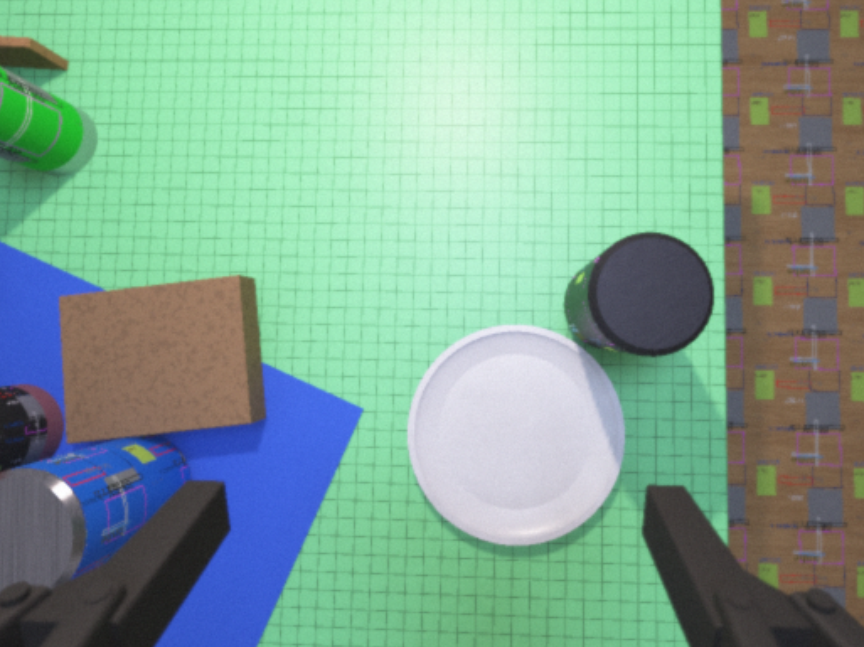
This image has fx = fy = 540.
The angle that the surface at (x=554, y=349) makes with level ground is 27°.
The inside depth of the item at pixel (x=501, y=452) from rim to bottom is 1 centimetre.
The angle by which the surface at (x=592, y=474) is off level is 22°.
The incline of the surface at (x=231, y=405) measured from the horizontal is 0°.
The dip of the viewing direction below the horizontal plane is 83°.
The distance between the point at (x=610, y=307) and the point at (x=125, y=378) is 34 centimetres.
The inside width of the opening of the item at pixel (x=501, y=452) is 15 centimetres.
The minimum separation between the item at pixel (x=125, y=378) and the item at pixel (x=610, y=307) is 23 centimetres.
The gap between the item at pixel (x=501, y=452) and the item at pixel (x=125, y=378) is 11 centimetres.
